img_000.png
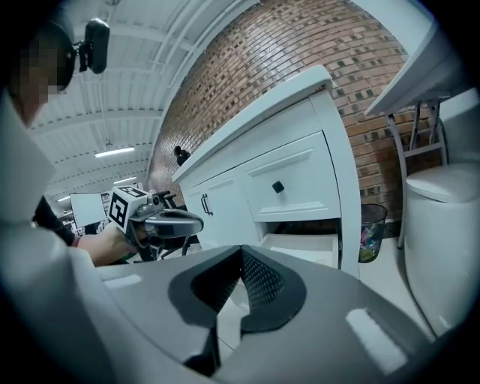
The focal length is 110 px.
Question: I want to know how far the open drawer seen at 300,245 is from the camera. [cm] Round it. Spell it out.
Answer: Thirty-five centimetres

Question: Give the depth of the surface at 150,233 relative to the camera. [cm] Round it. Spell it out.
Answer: Seventeen centimetres

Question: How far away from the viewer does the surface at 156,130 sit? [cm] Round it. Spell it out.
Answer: Two hundred sixty-seven centimetres

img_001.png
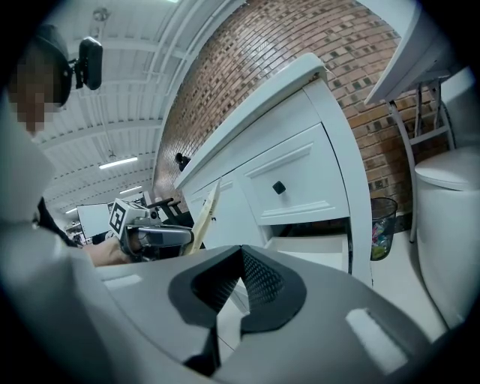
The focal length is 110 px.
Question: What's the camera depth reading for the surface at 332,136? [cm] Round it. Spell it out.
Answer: Eighteen centimetres

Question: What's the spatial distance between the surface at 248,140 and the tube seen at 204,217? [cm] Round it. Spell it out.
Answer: Twenty-six centimetres

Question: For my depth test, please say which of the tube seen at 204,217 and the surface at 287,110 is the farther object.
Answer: The surface at 287,110

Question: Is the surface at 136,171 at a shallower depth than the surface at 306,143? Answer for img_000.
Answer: No

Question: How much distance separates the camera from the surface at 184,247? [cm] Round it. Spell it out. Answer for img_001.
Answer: Nineteen centimetres

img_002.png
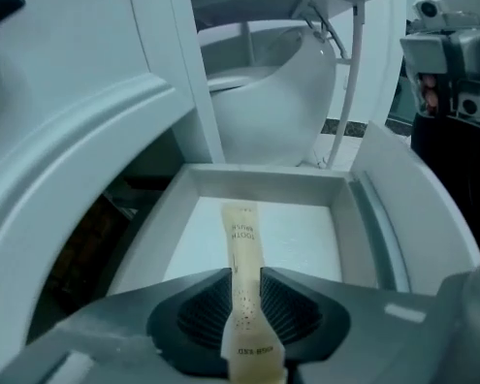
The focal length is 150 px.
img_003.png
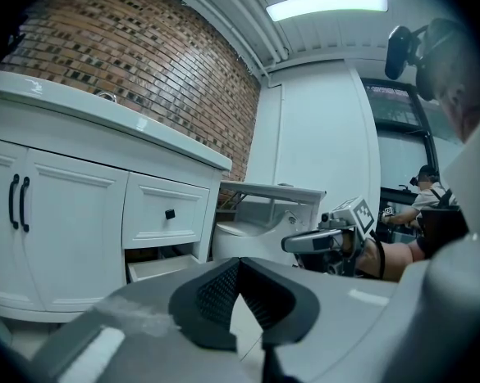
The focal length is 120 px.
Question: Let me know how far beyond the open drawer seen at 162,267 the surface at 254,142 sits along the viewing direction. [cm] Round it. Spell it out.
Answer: One hundred ten centimetres

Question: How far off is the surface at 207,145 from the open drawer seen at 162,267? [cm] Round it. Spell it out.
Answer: Ninety-two centimetres

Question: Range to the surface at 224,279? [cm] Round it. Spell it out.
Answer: Eight centimetres

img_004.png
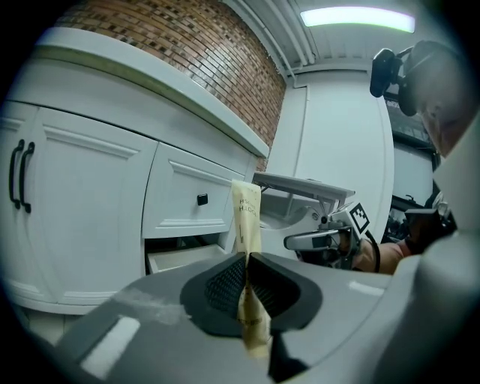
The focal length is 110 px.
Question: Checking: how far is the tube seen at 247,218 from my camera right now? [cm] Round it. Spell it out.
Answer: Eleven centimetres

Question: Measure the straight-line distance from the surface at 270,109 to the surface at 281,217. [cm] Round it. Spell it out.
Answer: One hundred twenty-four centimetres

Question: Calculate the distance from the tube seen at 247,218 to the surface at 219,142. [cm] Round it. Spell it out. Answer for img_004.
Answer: Twenty-seven centimetres

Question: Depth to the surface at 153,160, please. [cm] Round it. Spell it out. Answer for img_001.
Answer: Three hundred seventy-five centimetres

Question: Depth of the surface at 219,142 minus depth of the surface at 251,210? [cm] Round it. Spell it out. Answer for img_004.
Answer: Nineteen centimetres

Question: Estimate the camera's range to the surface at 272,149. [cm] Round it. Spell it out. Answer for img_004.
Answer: One hundred thirty-two centimetres

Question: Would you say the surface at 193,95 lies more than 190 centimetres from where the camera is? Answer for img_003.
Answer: No

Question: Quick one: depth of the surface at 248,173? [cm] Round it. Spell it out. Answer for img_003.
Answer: One hundred forty-four centimetres

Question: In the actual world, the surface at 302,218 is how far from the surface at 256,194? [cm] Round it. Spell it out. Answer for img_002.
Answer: Seven centimetres

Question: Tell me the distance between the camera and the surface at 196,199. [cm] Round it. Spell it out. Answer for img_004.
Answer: Twenty-nine centimetres

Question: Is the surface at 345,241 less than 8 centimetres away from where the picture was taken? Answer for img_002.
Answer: No

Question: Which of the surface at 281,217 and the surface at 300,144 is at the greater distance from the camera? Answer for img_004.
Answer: The surface at 300,144

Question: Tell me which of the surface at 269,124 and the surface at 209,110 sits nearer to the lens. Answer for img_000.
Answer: The surface at 269,124

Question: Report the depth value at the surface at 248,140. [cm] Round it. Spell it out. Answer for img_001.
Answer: Thirty-three centimetres

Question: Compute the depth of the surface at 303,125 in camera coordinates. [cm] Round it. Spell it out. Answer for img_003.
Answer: One hundred eighteen centimetres

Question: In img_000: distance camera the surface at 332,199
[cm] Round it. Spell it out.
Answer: Twenty-four centimetres

